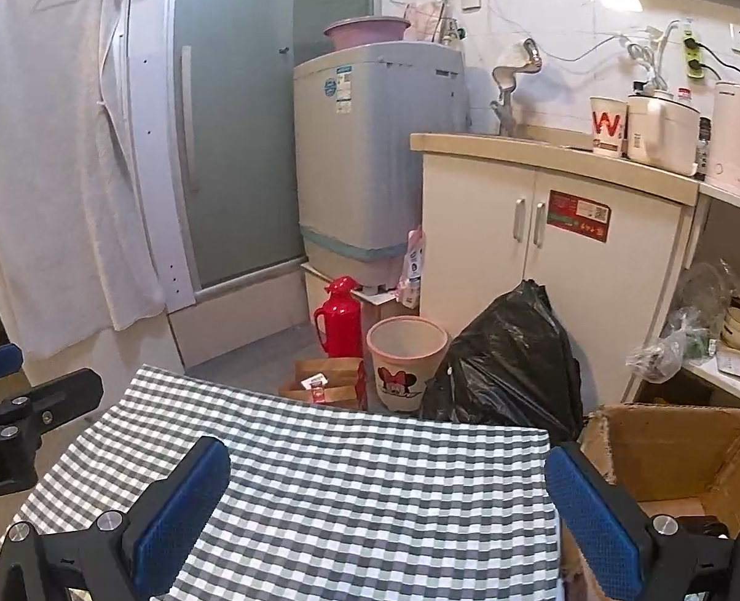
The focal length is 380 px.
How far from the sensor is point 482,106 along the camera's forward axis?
1.174 metres

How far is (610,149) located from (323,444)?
75.6 centimetres

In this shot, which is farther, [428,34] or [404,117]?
[428,34]

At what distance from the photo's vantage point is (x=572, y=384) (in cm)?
69.4

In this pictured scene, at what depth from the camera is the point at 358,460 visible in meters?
0.372

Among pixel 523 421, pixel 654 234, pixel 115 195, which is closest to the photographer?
pixel 654 234

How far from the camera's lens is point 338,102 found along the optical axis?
101.0 centimetres

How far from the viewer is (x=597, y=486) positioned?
7.5 cm

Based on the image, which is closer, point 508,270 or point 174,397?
point 174,397

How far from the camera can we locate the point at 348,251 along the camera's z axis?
3.985 ft

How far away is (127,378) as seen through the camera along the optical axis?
1178mm

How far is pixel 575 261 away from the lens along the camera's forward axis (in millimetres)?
729

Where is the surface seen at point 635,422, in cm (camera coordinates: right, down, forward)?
(24.0, 10.6, 26.9)

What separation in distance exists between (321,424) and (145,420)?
0.789 ft

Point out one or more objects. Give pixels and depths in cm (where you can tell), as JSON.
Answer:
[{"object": "box", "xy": [715, 485]}, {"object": "checked cloth", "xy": [328, 534], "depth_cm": 28.8}]

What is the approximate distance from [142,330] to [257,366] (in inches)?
18.08

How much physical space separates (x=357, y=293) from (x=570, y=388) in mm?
734

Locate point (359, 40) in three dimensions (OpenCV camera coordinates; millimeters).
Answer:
(-48, -896, 1086)
